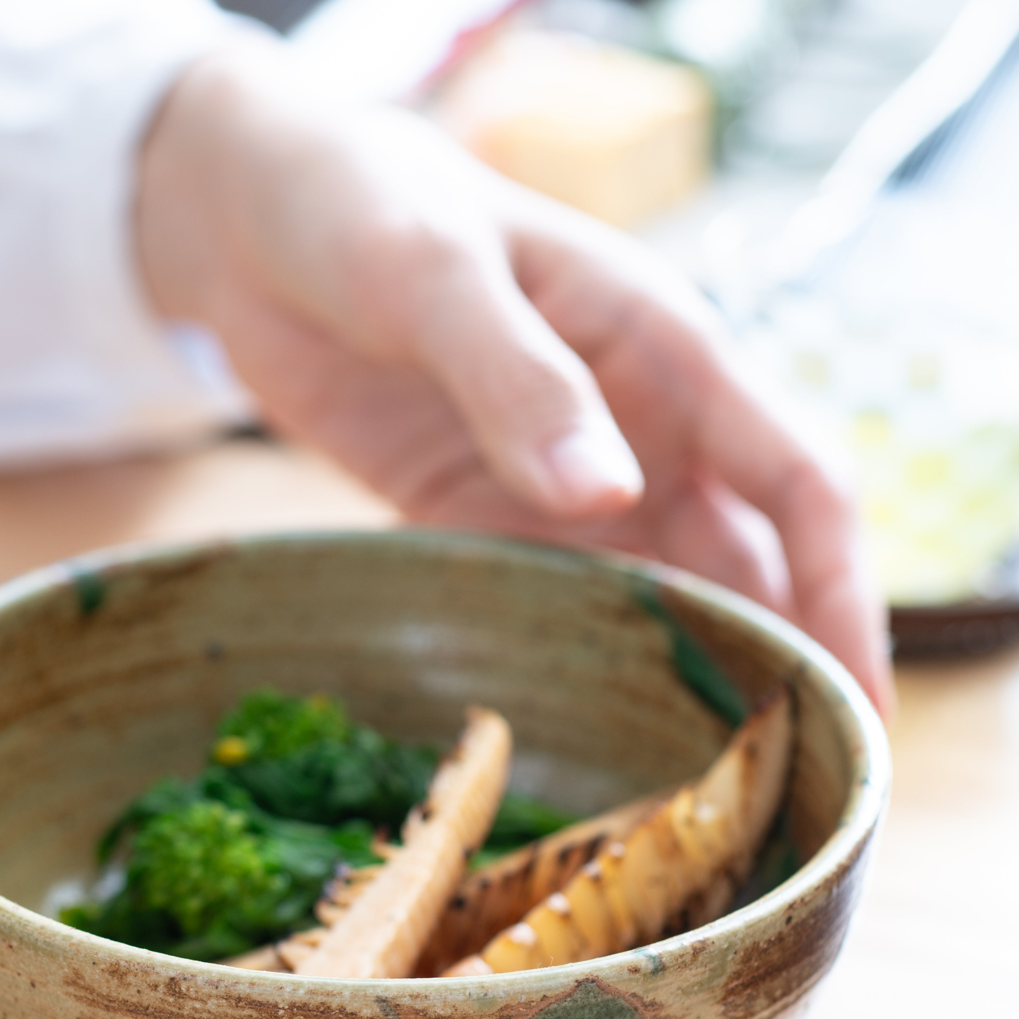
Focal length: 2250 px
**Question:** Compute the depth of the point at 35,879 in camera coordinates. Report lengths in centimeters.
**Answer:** 37.7 cm

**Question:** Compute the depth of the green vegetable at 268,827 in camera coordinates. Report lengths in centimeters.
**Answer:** 36.9 cm

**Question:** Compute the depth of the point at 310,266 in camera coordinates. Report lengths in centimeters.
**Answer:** 45.5 cm

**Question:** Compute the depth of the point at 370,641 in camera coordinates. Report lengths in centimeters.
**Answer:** 40.7 cm

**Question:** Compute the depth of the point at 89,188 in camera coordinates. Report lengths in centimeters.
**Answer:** 54.2 cm

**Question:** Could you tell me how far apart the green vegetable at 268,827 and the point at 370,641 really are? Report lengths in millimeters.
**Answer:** 51 mm

